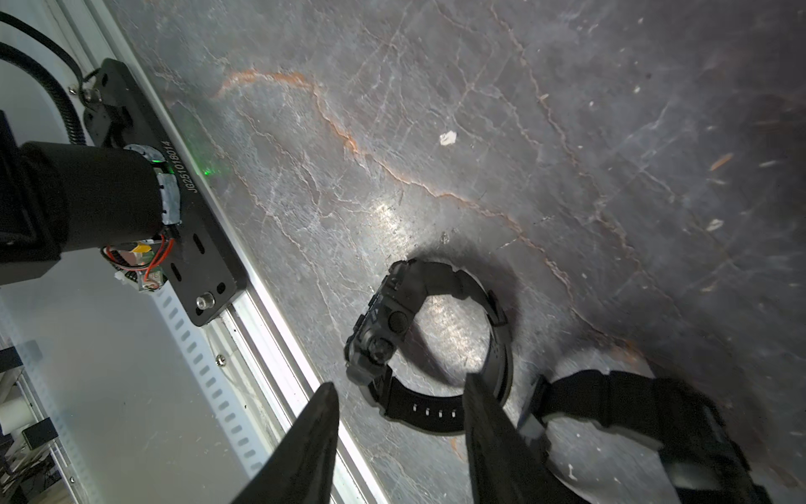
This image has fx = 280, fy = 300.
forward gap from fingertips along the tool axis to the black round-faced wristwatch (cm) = 3.4
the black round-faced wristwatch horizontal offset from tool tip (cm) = 2.3 to the right
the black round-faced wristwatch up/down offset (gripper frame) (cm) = 5.6 down
